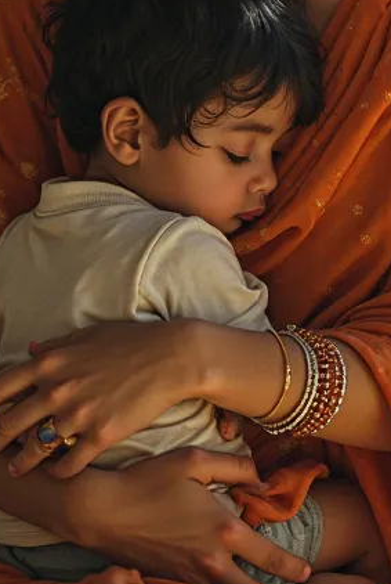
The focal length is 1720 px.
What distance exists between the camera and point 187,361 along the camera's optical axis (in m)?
1.46

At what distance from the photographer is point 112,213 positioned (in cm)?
156

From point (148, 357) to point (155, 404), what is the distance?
40 mm

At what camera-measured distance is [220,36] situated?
1538 mm

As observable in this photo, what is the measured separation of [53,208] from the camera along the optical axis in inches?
63.1

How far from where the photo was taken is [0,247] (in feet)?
5.46

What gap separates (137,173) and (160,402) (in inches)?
10.1

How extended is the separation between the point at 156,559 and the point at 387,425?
237mm

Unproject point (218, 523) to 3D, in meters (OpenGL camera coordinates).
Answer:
(0.02, -0.20, -1.49)

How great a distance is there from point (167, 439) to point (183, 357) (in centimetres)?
11

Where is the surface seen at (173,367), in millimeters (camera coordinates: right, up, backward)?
(-19, -63, -1458)

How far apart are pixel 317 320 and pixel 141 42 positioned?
32 cm

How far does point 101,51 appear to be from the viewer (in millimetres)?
1590

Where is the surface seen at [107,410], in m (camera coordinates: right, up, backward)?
(-0.07, -0.10, -1.47)

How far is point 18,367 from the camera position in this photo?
4.98 feet

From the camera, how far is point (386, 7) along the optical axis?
1.66 m

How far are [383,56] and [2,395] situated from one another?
0.49m

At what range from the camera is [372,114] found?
1.61 meters
